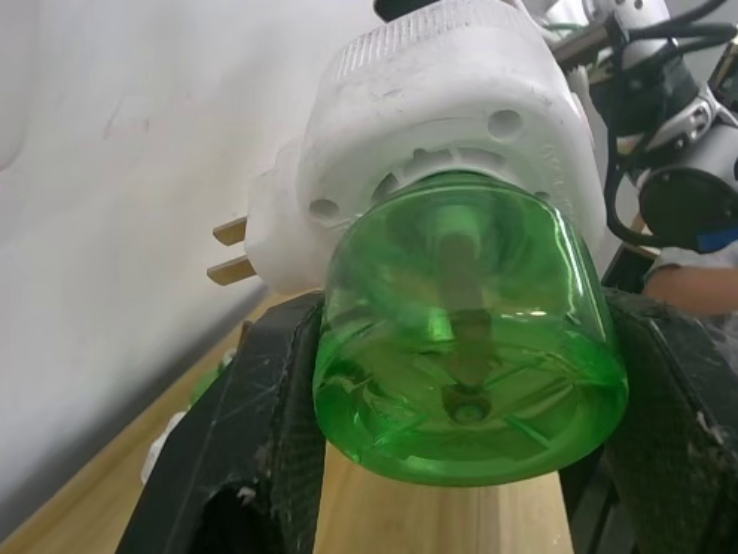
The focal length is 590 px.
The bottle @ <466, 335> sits 2.7 inches from the camera.
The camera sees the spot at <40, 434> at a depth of 12.1 inches.
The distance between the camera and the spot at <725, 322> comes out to 37.7 inches.
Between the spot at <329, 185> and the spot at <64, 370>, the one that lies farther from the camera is the spot at <64, 370>.
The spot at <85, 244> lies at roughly 10.9 inches from the camera.
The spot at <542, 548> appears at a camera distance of 13.3 inches.
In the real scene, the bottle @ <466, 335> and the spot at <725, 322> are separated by 42.1 inches, point to point.
